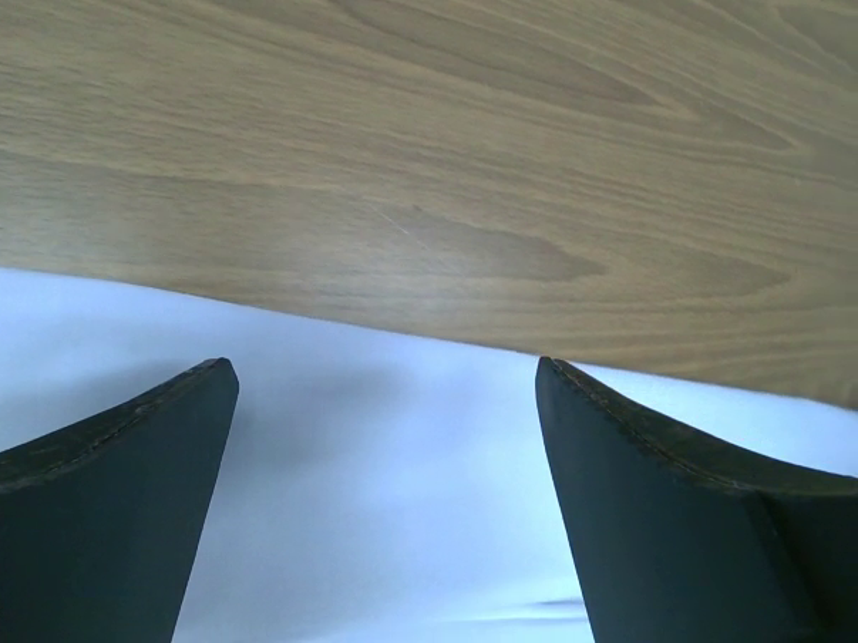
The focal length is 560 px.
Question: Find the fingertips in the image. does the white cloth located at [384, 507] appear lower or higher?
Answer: Lower.

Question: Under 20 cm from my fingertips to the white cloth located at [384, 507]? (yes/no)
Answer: Yes.

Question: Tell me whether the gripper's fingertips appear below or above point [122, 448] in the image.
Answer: Above.

